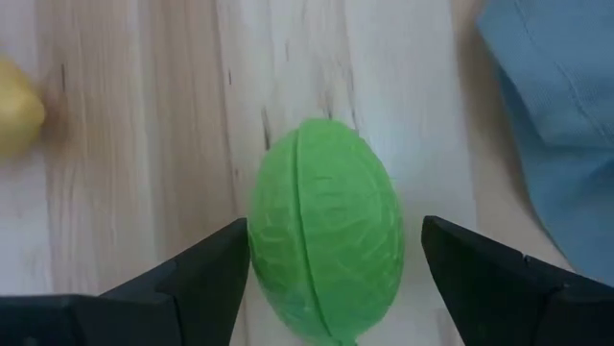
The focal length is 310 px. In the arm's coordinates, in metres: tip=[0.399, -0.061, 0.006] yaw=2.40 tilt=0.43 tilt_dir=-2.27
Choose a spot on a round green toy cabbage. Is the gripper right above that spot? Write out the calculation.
Round green toy cabbage: at (326, 226)
Where the gripper would land: (338, 228)
Offset right in the picture: about -0.005 m
Offset up in the picture: about 0.004 m
Picture right, in the arm's axes = (cos(yaw), sin(yaw)) = (cos(2.40), sin(2.40)) = (-0.737, 0.675)
Picture up, in the arm's axes = (-sin(yaw), cos(yaw)) = (-0.675, -0.737)
Move = offset right * picture right + offset up * picture up = -0.005 * (-0.737, 0.675) + 0.004 * (-0.675, -0.737) = (0.001, -0.006) m
Target = tip + move = (0.399, -0.061) + (0.001, -0.006) = (0.400, -0.067) m
Length of the move = sqrt(0.001^2 + (-0.006)^2) = 0.006 m
Lined up (within 0.02 m)? 0.006 < 0.02, so yes
